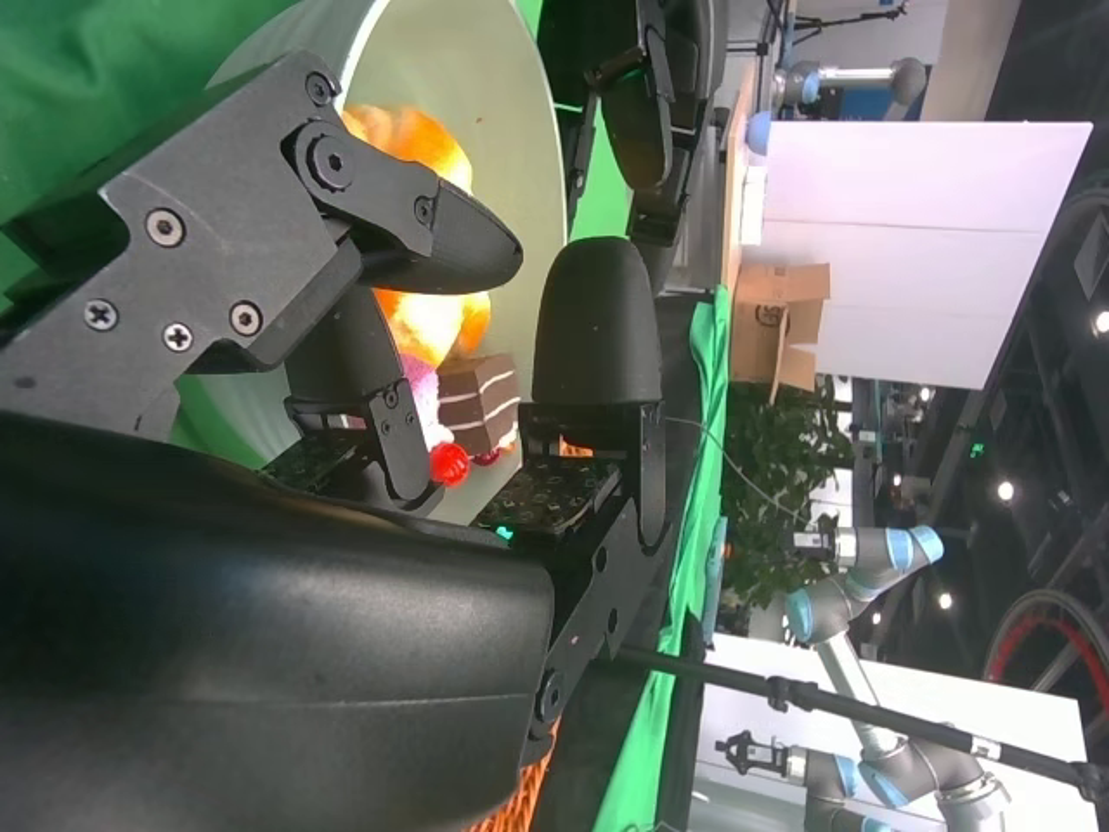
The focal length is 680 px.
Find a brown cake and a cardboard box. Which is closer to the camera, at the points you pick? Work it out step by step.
Brown cake: at (479, 390), depth ≈ 28.7 cm
Cardboard box: at (780, 299), depth ≈ 255.7 cm
Compare the depths: 28.7 < 255.7
Closer: brown cake
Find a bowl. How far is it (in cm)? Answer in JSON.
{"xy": [453, 59], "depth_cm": 26.8}
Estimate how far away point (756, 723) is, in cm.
197.1
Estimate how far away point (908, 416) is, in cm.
571.6
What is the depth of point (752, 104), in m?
2.342
